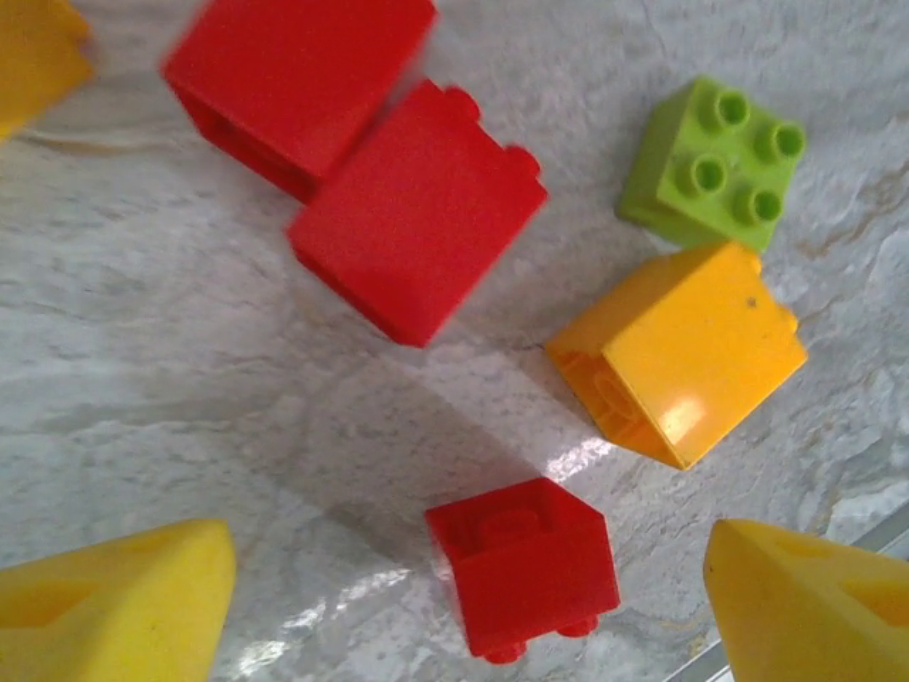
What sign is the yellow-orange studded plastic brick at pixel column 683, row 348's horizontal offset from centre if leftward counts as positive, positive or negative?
negative

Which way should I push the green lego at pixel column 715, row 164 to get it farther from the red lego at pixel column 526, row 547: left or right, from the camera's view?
right

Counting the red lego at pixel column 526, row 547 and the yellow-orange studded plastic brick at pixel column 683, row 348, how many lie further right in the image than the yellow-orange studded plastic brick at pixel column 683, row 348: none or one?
none

